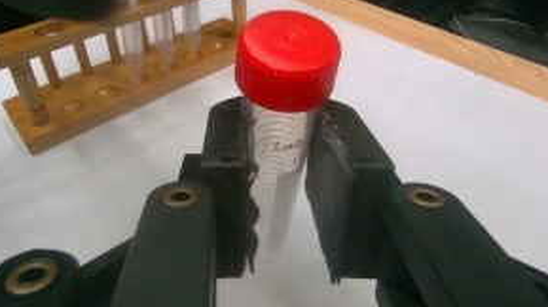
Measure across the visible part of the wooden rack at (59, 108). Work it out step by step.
True span ≈ 21.6 cm
Edge pixels: (20, 93), (245, 8)
Span in pixels = √((245 - 20)² + (93 - 8)²) = 241 px
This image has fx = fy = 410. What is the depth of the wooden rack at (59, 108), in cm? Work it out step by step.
Distance = focal length × true span / span in pixels = 410 × 21.6 / 241 = 36.7 cm
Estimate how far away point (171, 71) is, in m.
0.378
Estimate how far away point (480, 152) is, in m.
0.302
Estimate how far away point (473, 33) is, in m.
1.706
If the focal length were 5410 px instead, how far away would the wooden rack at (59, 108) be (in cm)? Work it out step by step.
Distance = focal length × true span / span in pixels = 5410 × 21.6 / 241 = 484.9 cm
